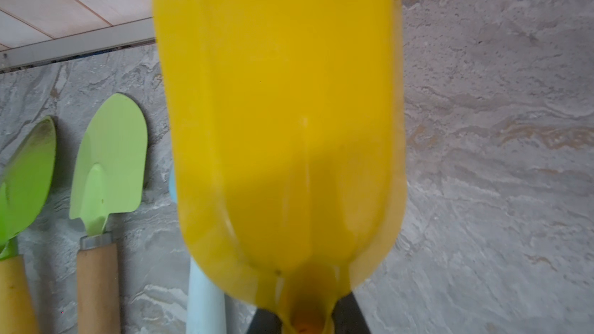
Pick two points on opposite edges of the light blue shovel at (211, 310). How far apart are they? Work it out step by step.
Actual span ≈ 2.2 cm
Opposite edges: (187, 310), (225, 310)
Span in the image = 225 - 187 = 38 px
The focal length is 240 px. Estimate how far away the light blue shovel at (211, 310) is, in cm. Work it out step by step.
Depth = focal length × actual span / span in the image = 240 × 2.2 / 38 = 13.9 cm
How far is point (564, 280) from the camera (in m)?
0.13
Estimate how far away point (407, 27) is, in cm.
16.3
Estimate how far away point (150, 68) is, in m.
0.20
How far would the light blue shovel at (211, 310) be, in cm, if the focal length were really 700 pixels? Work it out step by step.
Depth = focal length × actual span / span in the image = 700 × 2.2 / 38 = 40.5 cm
